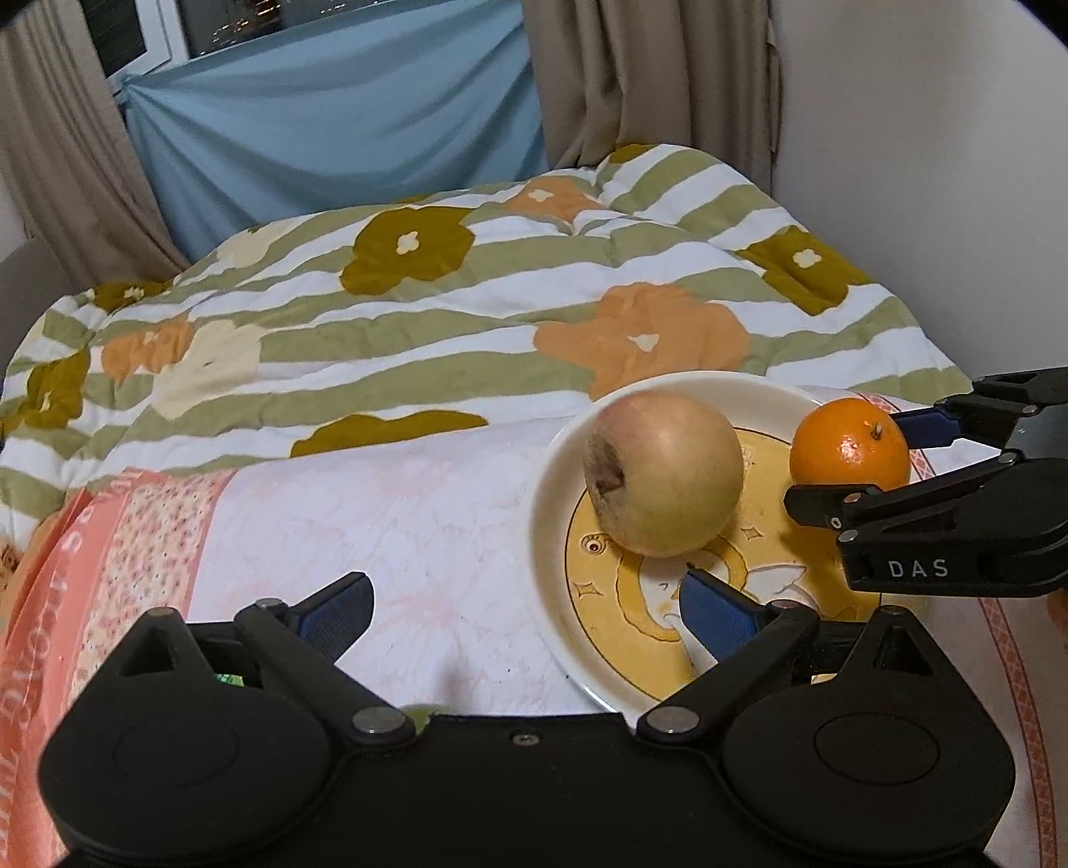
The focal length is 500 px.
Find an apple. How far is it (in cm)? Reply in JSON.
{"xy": [662, 473], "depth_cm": 18.9}
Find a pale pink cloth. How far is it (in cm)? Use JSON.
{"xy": [400, 507], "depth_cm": 27.2}
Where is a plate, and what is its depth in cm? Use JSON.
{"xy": [553, 467], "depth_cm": 23.7}
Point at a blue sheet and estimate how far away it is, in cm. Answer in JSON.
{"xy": [333, 134], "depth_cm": 107.3}
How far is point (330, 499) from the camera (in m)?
0.282
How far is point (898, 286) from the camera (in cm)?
79.0
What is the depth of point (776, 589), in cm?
20.7
